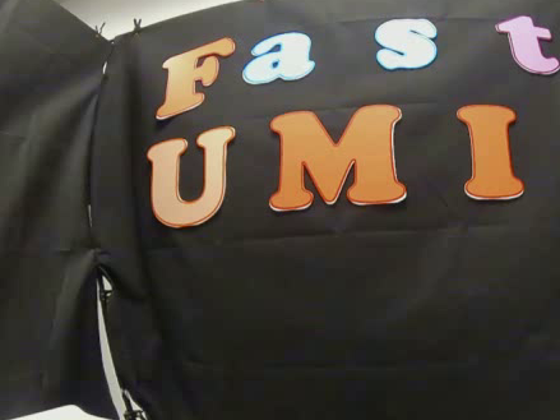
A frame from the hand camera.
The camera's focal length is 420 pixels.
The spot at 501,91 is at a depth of 43 inches.
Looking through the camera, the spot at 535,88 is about 41 inches away.
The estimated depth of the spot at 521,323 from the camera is 36 inches.
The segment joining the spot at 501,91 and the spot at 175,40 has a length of 52 inches.
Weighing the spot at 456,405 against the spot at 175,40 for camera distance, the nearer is the spot at 456,405.
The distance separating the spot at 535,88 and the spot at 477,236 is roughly 22 inches.
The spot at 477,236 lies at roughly 40 inches from the camera.
